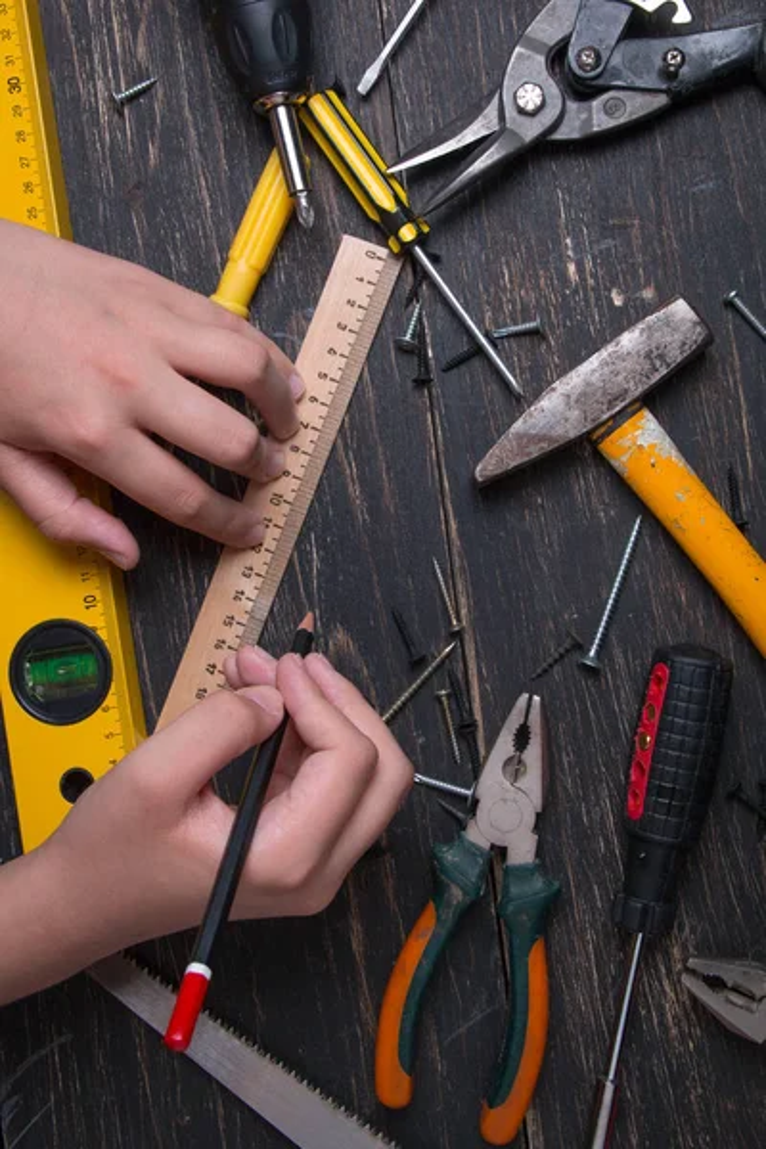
Input: In three-dimensional space, how far apart are the yellow measuring ruler seen at column 301, row 470 and the black pencil seen at column 230, row 874, in centimeters?
Output: Roughly 18.2 cm
Input: Check whether the distance from the camera to point column 383, row 435 exceeds 30 cm. True or false?
Output: True
Input: Say whether the black pencil seen at column 230, row 874 sits closer to the lens than the yellow measuring ruler seen at column 301, row 470 does. True or false?
Output: True
Input: What's the 3D distance point column 383, row 435 to the screwdriver with red black handle seen at column 663, row 816, in centimeters?
Output: Roughly 18.6 cm
Input: how far is it the pliers with orange handle seen at column 518, row 912 to point column 232, row 355
Give it in centimeters.
Output: Roughly 23.8 cm
Input: How far from the camera would you say point column 732, row 636 is, in centimeters?
Output: Roughly 70.6 cm
